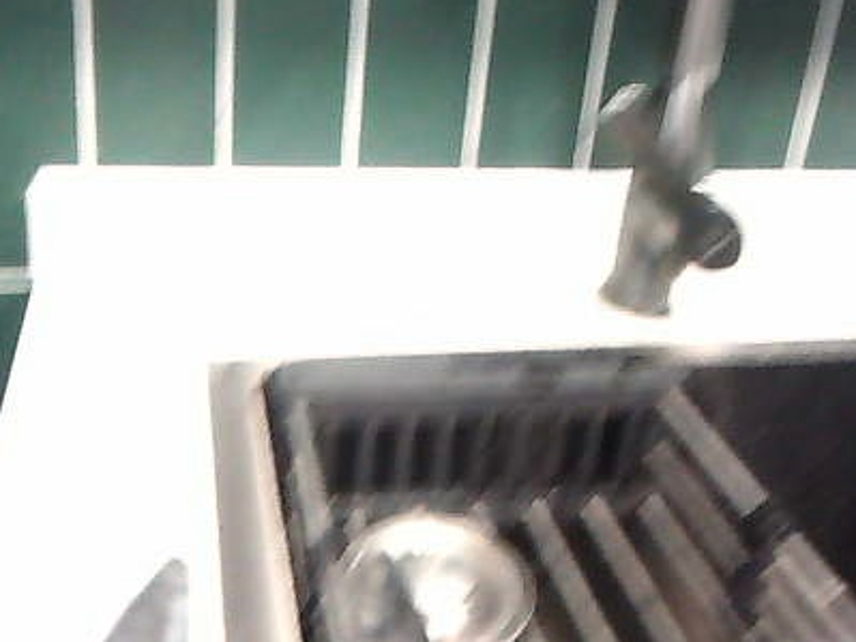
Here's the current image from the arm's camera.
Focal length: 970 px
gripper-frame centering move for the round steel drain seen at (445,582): right: 36 millimeters, down: 272 millimeters
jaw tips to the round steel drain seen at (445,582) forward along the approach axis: 228 millimeters
